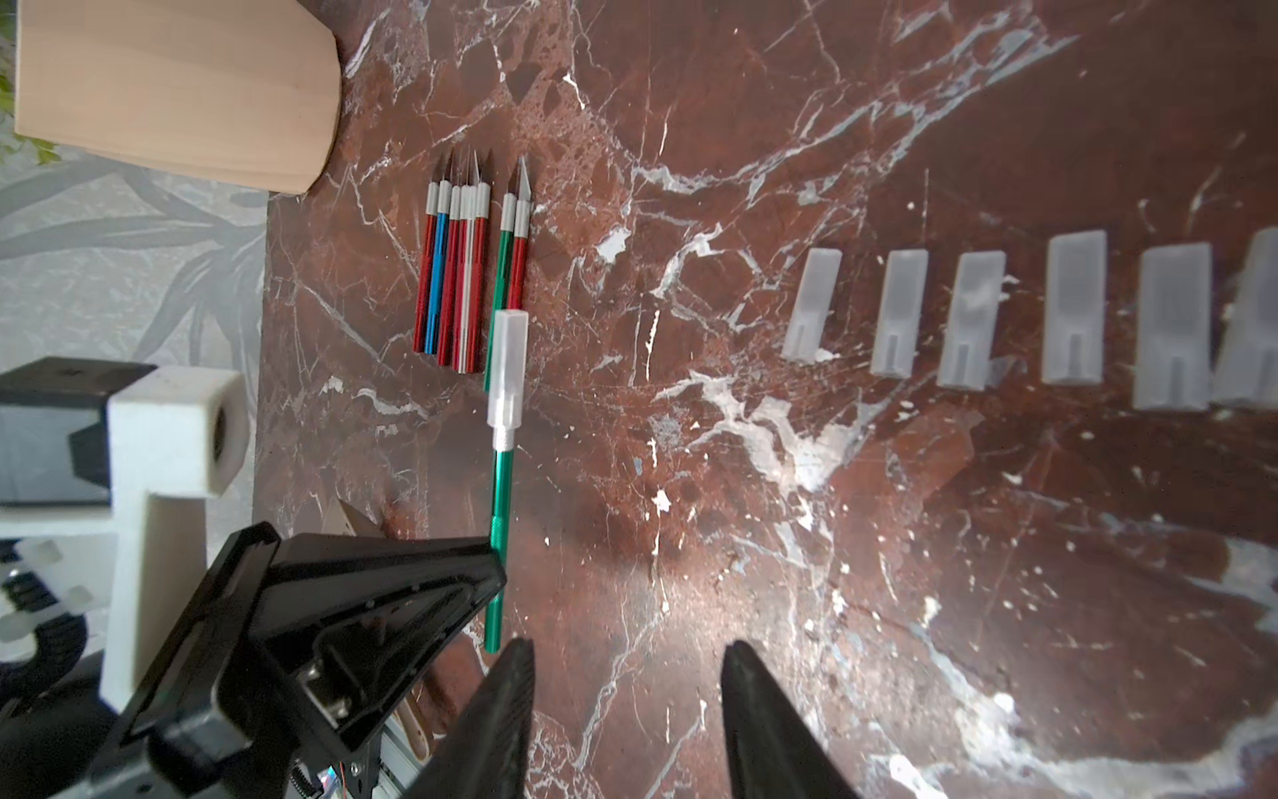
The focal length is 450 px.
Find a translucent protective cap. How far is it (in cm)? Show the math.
Pixel: (508, 345)
Opposite edges: (501, 451), (511, 310)
Apparent size = √((511 - 501)² + (451 - 310)²) = 141 px
Actual size ≈ 4.9 cm
Depth = focal length · actual size / apparent size = 450 · 4.9 / 141 = 15.6 cm
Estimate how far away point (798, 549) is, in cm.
17.9
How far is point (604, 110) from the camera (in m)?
0.239
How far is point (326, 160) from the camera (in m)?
0.442
